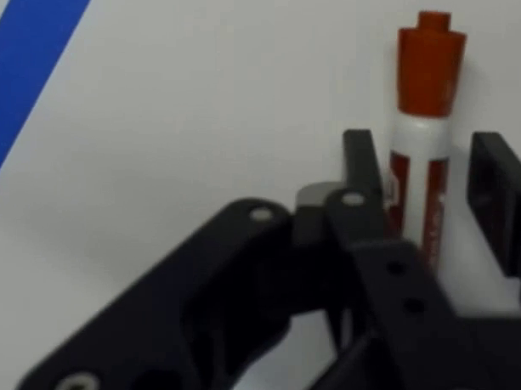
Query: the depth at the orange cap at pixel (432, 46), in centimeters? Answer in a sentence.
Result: The orange cap at pixel (432, 46) sits 16.0cm from the camera.
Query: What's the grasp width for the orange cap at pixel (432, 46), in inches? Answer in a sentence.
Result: In reality, the orange cap at pixel (432, 46) is 0.6in wide.
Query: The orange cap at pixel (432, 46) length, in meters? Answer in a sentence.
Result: The estimated length of the orange cap at pixel (432, 46) is 0.028m.
